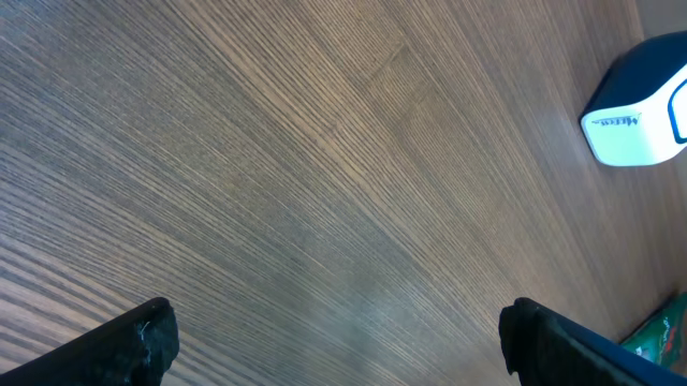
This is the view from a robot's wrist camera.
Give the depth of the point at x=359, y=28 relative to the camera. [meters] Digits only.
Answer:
0.214
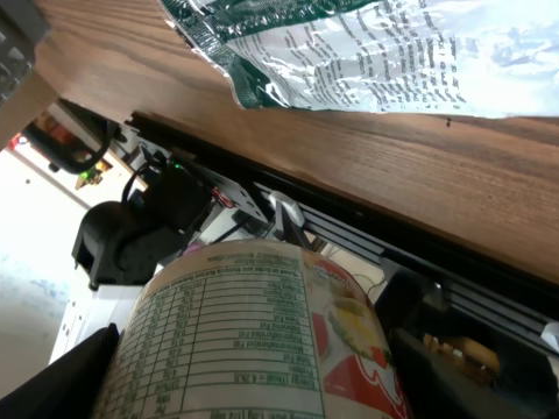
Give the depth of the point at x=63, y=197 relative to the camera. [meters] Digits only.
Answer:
2.250
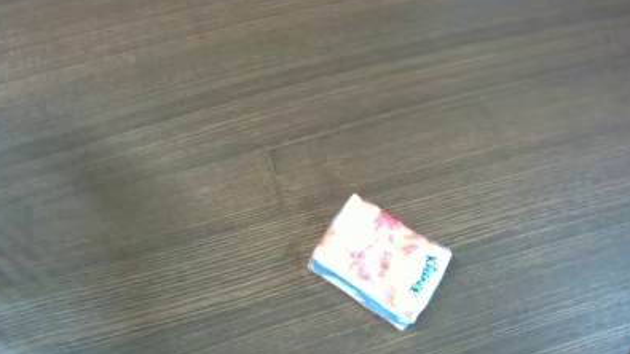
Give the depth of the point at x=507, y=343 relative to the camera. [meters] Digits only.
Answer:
0.328
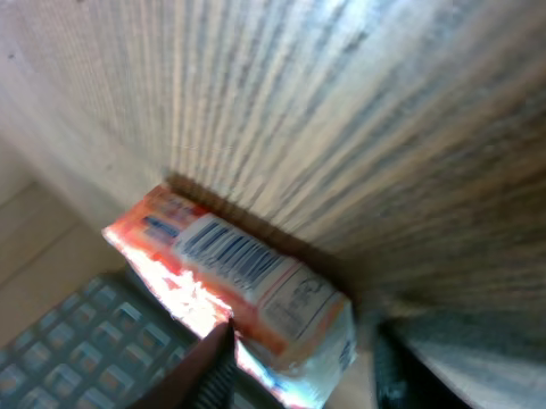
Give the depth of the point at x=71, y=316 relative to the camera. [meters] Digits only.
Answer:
0.348
